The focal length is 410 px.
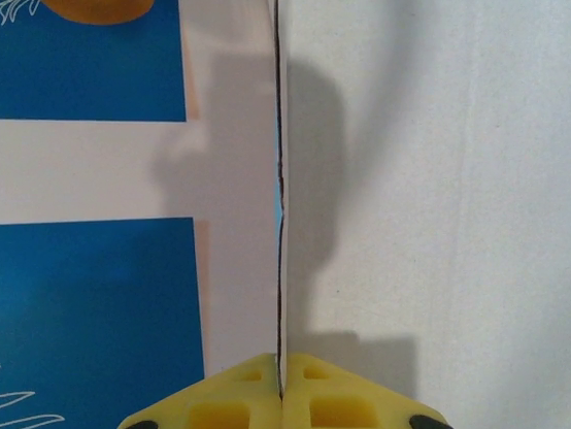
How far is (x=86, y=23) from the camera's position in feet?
1.683

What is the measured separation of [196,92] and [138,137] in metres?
0.097

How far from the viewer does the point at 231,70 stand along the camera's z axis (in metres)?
0.536

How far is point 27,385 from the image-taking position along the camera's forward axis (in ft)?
1.131

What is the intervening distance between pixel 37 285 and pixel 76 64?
0.270m

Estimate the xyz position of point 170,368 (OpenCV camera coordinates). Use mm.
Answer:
(-109, 146, 378)

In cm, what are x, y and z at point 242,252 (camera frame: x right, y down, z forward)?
(-4.7, 4.1, 44.0)

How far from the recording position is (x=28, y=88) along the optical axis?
45.8 centimetres

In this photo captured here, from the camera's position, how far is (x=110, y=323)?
0.381 m

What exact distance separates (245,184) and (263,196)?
25 mm

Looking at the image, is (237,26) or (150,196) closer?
(150,196)

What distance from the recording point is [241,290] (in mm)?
423

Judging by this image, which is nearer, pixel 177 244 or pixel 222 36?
pixel 177 244

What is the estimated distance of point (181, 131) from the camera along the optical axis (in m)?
0.483

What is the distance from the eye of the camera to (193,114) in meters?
0.495

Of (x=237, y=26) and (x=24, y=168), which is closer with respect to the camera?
(x=24, y=168)

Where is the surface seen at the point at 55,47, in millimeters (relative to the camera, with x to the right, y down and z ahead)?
(-280, -202, 488)

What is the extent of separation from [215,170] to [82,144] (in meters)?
0.149

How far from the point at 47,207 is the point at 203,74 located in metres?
0.249

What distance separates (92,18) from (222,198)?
299 millimetres

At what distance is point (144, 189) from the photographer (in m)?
0.443
